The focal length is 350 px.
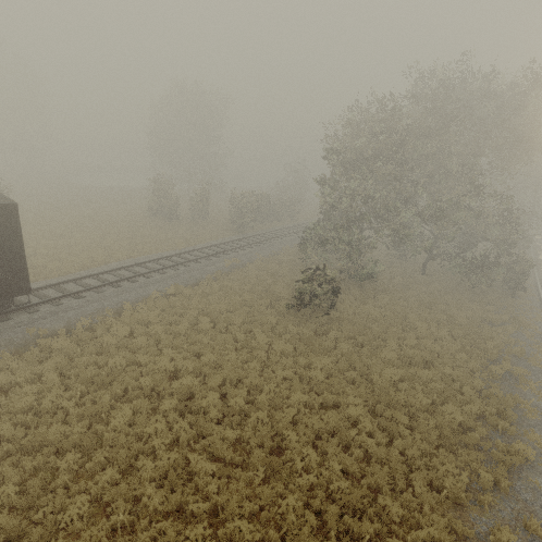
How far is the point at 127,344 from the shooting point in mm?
15268

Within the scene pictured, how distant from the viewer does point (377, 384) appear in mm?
13337

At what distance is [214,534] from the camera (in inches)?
314

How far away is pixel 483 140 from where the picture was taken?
23.3 m

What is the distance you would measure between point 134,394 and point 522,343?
20205mm

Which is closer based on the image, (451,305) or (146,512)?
(146,512)

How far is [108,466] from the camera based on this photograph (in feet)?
30.0

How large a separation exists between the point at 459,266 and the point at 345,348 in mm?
13716

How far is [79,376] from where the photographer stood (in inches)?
482

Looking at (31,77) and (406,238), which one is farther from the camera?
(31,77)

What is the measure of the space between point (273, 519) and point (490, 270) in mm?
24238

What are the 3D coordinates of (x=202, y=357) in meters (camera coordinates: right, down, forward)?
(-2.69, 3.52, 13.96)

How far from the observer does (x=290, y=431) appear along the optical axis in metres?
10.5

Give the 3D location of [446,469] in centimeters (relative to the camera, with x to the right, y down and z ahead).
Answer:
(542, 613, 1002)

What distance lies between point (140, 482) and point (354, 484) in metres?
5.83

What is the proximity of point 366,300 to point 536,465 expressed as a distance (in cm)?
1215

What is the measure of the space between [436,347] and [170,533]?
47.2ft

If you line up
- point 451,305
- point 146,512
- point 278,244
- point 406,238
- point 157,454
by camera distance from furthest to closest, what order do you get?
point 278,244
point 406,238
point 451,305
point 157,454
point 146,512

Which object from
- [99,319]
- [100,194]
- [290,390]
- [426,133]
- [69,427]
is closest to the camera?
[69,427]

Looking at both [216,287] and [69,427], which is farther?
[216,287]

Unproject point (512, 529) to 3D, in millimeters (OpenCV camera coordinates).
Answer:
(6359, 6824, 8379)

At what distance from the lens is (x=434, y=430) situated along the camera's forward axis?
11068 millimetres
